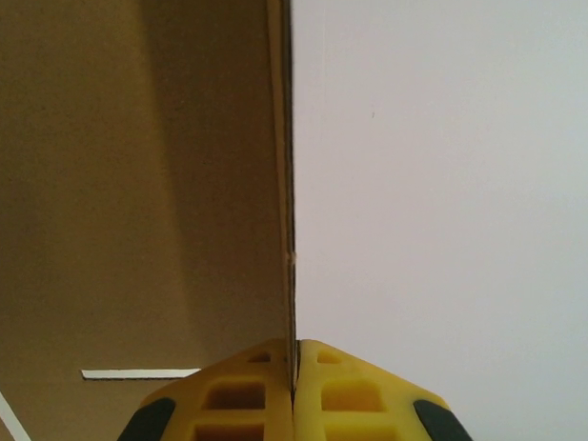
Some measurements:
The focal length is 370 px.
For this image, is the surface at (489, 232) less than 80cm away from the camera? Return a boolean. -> true
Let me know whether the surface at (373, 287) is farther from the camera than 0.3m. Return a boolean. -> true
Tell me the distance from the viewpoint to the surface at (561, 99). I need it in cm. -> 37cm
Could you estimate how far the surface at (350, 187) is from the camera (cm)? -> 45cm
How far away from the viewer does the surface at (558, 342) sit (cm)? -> 49cm
